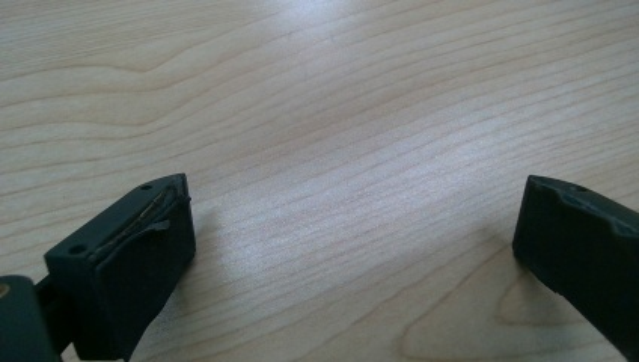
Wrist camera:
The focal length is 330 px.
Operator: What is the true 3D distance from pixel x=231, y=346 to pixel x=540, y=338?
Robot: 8.1 cm
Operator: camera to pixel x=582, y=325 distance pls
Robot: 8.6 cm
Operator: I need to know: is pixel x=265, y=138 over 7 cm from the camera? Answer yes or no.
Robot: yes
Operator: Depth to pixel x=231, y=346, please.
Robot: 8.5 cm
